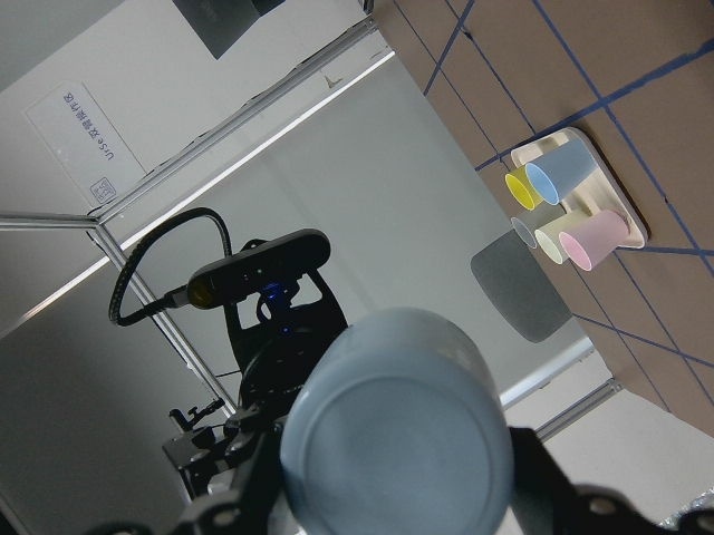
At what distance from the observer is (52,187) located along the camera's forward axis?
8.147ft

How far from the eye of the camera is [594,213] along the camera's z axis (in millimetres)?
886

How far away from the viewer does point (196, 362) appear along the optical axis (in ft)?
4.517

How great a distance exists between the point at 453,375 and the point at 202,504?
2.49 inches

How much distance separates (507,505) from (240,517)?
63 millimetres

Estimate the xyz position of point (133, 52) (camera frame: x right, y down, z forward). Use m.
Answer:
(-1.063, -1.011, 2.433)

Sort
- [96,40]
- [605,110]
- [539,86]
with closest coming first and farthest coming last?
[605,110] < [539,86] < [96,40]

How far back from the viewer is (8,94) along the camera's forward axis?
2425 mm

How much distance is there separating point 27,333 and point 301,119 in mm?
1695

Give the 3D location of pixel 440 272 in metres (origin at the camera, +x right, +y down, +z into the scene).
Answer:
(0.398, 0.024, 2.558)

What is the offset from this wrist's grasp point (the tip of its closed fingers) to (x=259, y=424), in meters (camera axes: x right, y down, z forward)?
(-0.057, 0.013, 0.075)

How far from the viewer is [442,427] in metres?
0.125

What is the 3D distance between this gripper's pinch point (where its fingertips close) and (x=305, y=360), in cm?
12.7

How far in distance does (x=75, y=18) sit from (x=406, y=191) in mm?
1733

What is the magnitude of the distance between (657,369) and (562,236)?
0.468 m

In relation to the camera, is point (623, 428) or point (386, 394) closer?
point (386, 394)

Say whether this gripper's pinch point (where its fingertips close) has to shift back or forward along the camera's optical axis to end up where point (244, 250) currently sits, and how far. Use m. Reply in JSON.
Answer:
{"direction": "forward", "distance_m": 0.143}

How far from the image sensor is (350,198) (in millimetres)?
2520

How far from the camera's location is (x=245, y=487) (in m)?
0.120

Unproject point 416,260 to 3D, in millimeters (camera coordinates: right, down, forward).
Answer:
(282, -36, 2552)

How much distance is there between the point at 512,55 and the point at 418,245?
176.1 cm

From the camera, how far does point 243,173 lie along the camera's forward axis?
8.216 ft

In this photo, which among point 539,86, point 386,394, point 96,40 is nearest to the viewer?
point 386,394

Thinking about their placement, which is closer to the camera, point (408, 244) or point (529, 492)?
point (529, 492)

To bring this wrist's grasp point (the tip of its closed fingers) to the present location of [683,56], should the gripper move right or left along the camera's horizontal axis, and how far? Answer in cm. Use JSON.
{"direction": "right", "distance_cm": 30.2}

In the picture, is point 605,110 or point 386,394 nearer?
point 386,394

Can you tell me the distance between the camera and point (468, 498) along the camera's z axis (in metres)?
0.124
